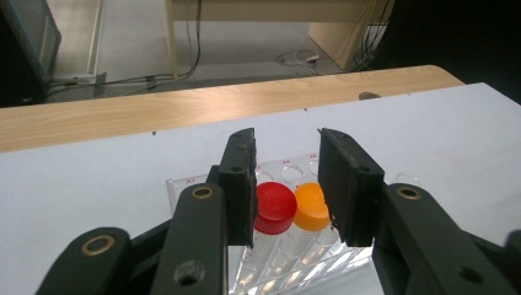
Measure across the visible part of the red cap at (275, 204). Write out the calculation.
True size ~ 1.8 cm
Endpoints: (273, 233), (278, 183)
Apparent size = sqrt((278 - 273)**2 + (233 - 183)**2) = 50 px
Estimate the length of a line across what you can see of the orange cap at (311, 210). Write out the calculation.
True size ~ 2.0 cm
Endpoints: (311, 183), (311, 230)
Apparent size = 230 - 183 = 47 px
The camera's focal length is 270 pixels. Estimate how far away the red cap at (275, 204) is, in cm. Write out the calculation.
Distance from the camera = focal length * true size / apparent size = 270 * 1.8 / 50 = 9.7 cm
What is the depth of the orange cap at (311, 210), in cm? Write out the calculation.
Distance from the camera = focal length * true size / apparent size = 270 * 2.0 / 47 = 11.5 cm
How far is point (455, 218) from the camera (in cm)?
27.9
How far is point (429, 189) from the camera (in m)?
0.302
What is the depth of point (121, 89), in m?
1.427
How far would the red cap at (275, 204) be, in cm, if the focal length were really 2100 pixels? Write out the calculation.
Distance from the camera = focal length * true size / apparent size = 2100 * 1.8 / 50 = 75.6 cm
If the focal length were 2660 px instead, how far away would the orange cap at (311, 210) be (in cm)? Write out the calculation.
Distance from the camera = focal length * true size / apparent size = 2660 * 2.0 / 47 = 113.2 cm
